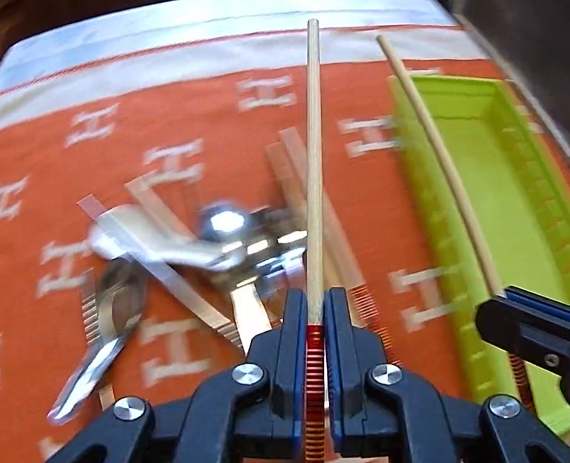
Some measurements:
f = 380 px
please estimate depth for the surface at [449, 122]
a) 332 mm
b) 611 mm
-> a
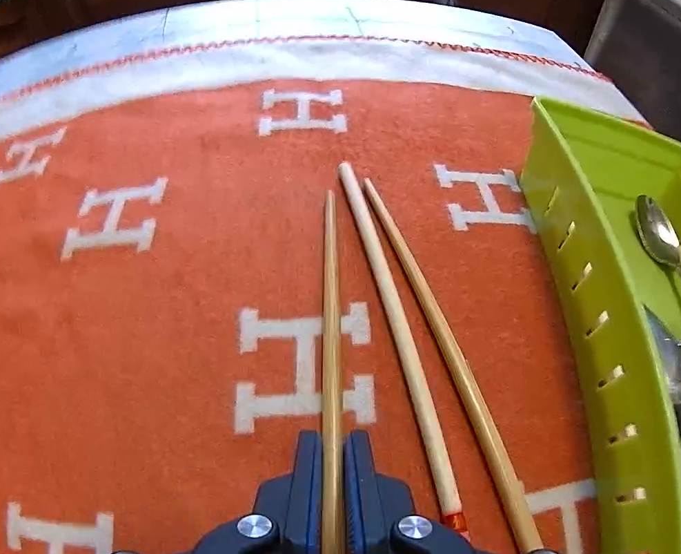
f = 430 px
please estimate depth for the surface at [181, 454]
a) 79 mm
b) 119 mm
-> b
